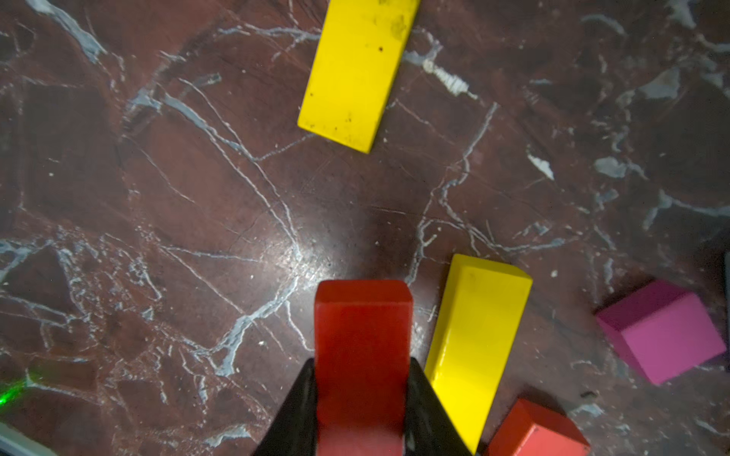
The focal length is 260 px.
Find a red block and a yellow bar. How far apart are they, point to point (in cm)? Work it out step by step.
Red block: at (363, 311), depth ≈ 7.3 cm
Yellow bar: at (366, 30), depth ≈ 9.2 cm
Difference in the image plane ≈ 8.7 cm
Depth difference = 9.2 - 7.3 = 1.9 cm
Distance = sqrt(difference in the image plane^2 + depth difference^2) = sqrt(8.7^2 + 1.9^2) = 8.9 cm
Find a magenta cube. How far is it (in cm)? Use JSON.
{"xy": [657, 326], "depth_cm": 10.6}
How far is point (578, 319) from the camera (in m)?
0.12
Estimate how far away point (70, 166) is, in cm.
12.8
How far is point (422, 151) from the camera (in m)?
0.11
